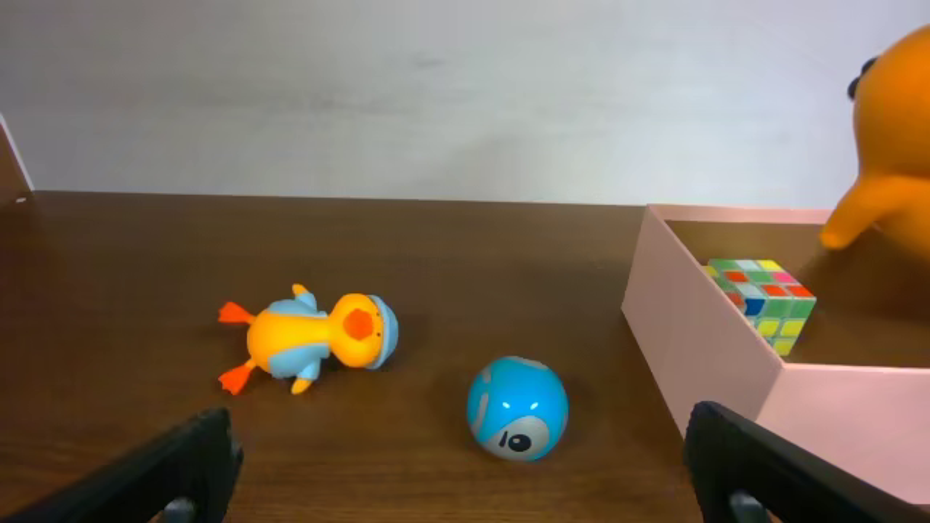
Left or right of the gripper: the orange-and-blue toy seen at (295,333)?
My answer: left.
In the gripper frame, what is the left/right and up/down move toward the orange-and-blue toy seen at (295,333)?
Shift 0.113 metres left and 0.107 metres down.
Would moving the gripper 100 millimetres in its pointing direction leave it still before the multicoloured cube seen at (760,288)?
yes
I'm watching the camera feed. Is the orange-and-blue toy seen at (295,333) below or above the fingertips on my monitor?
The orange-and-blue toy seen at (295,333) appears above the fingertips in the picture.
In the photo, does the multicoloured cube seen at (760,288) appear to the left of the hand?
no
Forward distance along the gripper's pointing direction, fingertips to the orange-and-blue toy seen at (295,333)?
Looks like 0.189 metres.
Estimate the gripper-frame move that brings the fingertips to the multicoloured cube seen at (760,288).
Go 0.219 metres right, 0.099 metres down and 0.236 metres forward.
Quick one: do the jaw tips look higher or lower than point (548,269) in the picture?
The jaw tips are lower in the picture.
